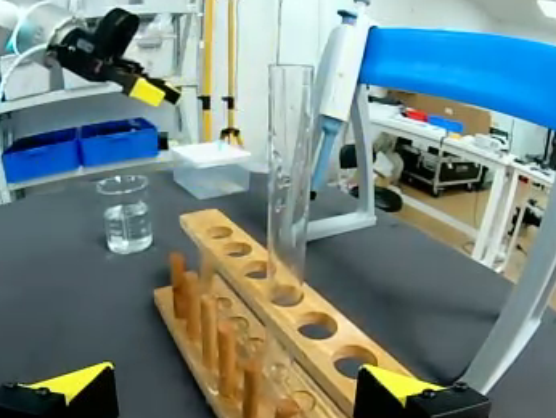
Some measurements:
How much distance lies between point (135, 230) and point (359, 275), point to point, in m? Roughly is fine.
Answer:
Around 0.26 metres.
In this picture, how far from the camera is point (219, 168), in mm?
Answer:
Estimated at 555 millimetres.
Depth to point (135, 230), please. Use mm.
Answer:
That's 375 millimetres.
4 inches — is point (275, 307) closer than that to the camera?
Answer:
no
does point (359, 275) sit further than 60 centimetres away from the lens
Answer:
no
